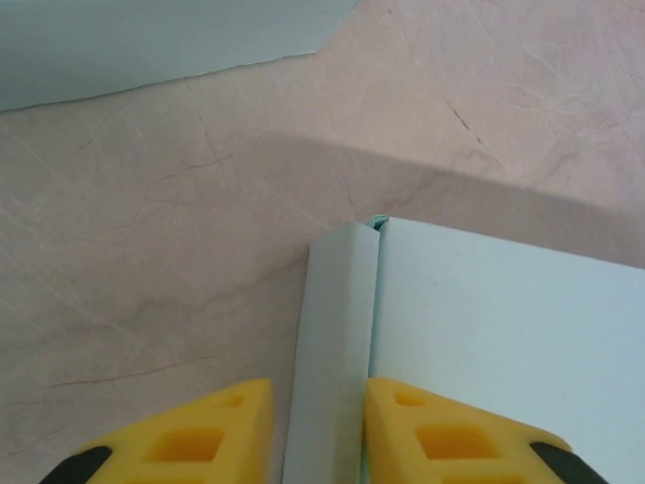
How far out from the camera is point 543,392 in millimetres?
108

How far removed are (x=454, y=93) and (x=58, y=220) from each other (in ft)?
0.479

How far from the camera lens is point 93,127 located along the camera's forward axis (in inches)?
4.45

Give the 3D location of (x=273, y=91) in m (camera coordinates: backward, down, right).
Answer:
(-0.136, -0.048, -0.016)

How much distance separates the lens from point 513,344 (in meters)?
0.105

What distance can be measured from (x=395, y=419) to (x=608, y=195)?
0.190m

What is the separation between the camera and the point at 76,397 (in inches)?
4.11

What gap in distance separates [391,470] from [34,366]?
0.290 ft

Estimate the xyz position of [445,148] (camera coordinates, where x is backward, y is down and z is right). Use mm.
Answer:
(-165, -36, 47)

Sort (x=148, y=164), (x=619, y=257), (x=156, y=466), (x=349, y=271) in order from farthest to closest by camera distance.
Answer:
(x=619, y=257) → (x=148, y=164) → (x=349, y=271) → (x=156, y=466)

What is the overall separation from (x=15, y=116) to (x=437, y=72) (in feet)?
0.465

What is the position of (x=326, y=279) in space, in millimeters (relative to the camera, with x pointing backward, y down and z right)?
(-111, 10, 1)

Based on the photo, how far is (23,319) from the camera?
102 millimetres

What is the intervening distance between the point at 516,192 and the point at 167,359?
148 mm

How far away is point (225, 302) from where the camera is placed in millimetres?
123

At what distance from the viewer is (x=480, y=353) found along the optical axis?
0.101 metres

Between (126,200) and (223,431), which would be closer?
(223,431)

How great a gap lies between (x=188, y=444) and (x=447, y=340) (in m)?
0.060

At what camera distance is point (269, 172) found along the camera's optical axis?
0.133 m

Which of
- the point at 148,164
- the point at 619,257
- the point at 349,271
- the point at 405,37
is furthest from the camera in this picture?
the point at 619,257

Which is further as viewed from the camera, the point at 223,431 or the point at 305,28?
the point at 305,28

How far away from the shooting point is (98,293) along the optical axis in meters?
0.109

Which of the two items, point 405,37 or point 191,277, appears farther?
point 405,37
